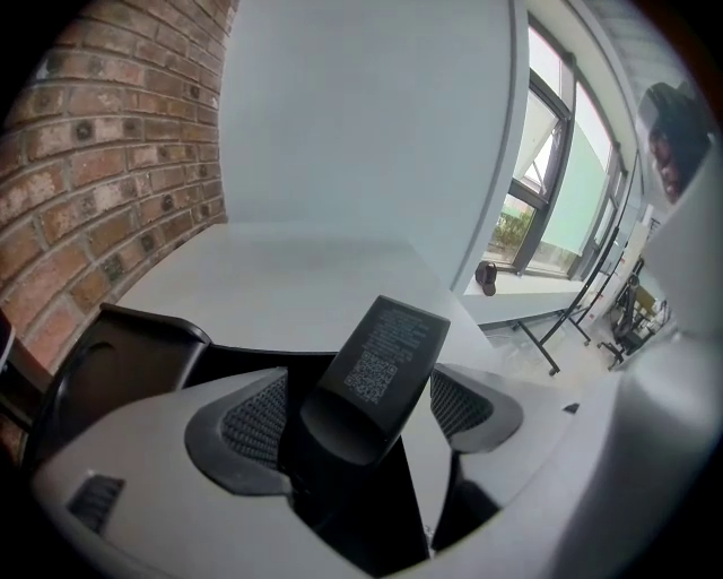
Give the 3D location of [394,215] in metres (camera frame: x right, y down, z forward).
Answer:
(0.129, -0.276, 0.630)

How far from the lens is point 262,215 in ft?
1.763

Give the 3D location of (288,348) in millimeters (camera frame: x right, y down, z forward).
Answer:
(-77, 66, 165)

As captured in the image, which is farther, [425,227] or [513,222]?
[513,222]

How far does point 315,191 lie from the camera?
52.9 centimetres

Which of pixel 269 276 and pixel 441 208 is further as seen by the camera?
pixel 441 208

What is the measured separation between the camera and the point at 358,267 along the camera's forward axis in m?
0.315

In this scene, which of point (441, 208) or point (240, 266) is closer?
point (240, 266)

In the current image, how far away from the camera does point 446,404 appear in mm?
88

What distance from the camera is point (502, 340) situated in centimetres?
125.2

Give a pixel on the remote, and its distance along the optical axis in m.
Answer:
[383, 363], 0.098 m

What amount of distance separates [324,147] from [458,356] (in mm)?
633

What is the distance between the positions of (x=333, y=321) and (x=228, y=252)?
0.955ft

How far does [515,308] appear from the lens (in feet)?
4.050

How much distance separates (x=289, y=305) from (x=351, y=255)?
181mm

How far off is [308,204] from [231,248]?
12.70 inches

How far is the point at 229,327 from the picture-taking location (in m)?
0.171

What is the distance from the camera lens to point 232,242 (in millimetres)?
345
